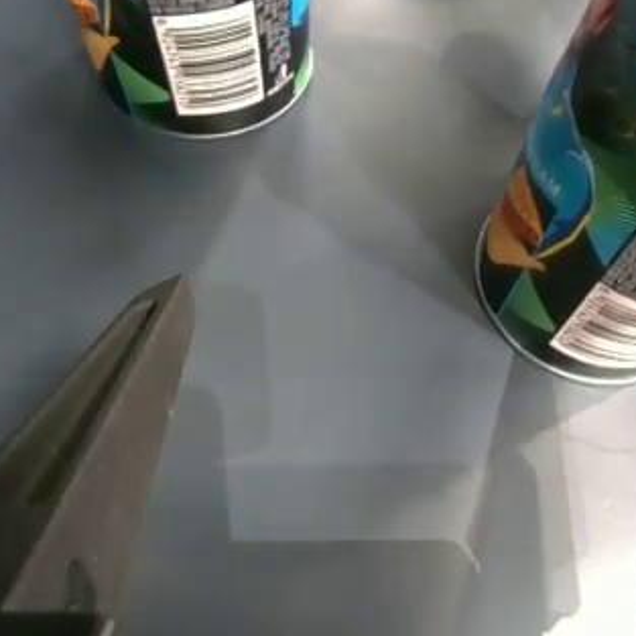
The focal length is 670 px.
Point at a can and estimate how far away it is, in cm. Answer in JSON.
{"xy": [196, 19], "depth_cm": 16.2}
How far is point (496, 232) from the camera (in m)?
0.172
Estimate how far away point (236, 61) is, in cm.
17.7
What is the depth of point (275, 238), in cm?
18.7
